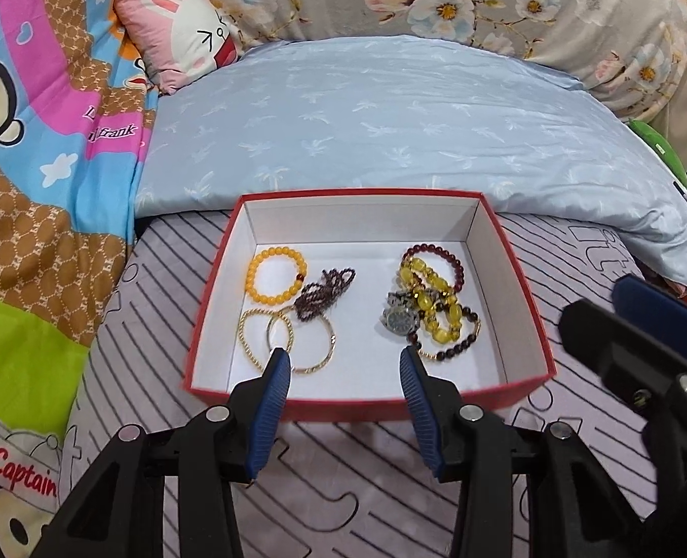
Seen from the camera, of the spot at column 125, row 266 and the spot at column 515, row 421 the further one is the spot at column 125, row 266.
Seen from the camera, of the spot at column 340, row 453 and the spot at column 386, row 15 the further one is the spot at column 386, row 15.
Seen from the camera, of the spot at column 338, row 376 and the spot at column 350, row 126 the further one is the spot at column 350, row 126.
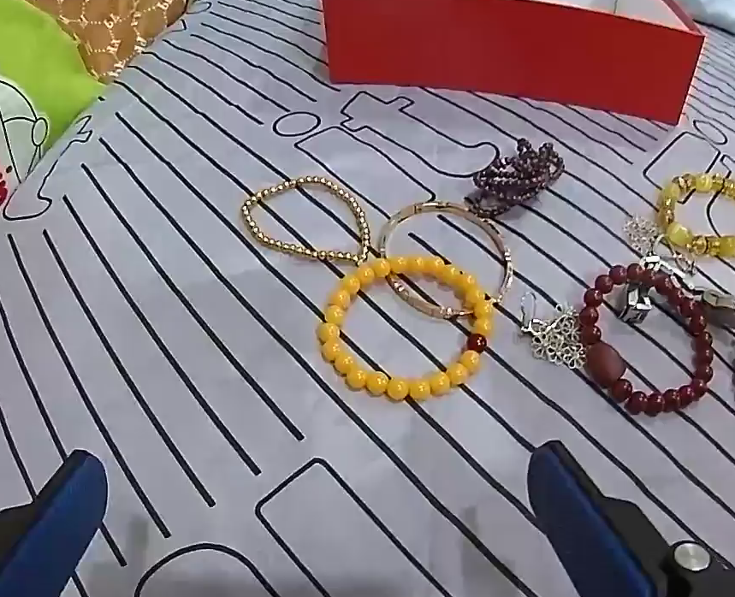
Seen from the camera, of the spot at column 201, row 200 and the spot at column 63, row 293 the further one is the spot at column 201, row 200.
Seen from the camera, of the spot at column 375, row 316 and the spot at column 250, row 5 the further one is the spot at column 250, row 5.
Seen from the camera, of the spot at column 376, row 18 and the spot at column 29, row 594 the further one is the spot at column 376, row 18.
